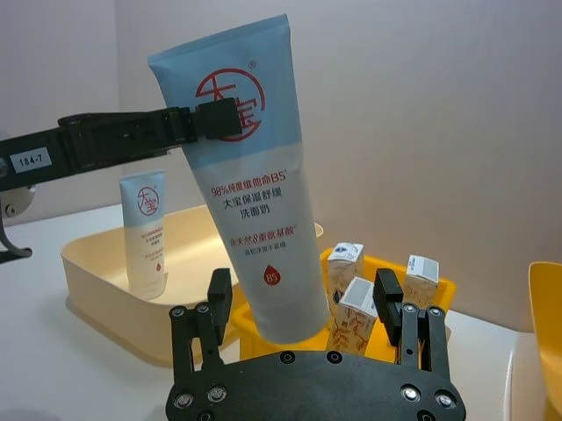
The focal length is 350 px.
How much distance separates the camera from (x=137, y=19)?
0.77 meters

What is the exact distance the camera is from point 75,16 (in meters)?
0.74

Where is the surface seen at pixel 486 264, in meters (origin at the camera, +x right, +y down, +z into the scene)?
(0.284, 0.075, 0.477)

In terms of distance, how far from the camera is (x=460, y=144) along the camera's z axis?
464mm

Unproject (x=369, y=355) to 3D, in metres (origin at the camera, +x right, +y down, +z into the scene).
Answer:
(0.100, 0.168, 0.398)

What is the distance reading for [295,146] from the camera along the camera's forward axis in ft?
0.58

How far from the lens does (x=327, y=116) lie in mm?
561

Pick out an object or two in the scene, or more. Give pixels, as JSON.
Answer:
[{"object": "cream bin", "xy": [104, 273]}]

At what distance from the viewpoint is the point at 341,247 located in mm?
437

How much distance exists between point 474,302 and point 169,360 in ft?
1.38

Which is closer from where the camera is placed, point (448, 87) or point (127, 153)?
point (127, 153)

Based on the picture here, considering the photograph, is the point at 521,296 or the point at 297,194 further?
the point at 521,296

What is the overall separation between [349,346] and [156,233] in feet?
0.96

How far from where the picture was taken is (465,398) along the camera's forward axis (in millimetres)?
351

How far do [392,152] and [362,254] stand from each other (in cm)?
17.6

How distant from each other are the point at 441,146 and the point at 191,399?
470 mm

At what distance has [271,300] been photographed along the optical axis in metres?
0.20
